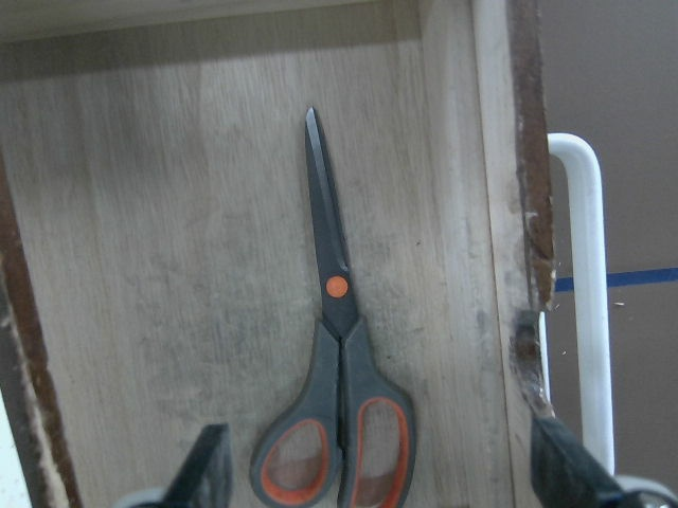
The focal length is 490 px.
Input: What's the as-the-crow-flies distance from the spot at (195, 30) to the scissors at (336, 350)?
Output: 0.153 metres
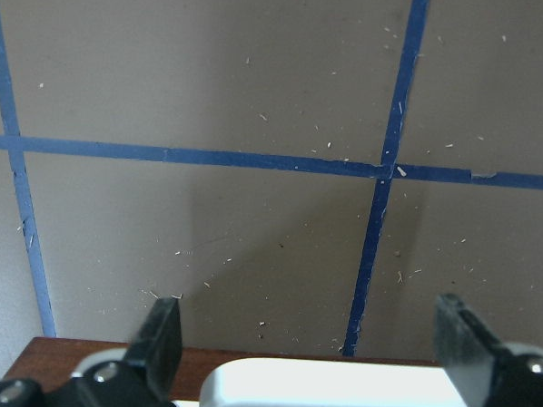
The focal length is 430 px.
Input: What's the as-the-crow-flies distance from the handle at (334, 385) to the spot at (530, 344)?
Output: 0.248 metres
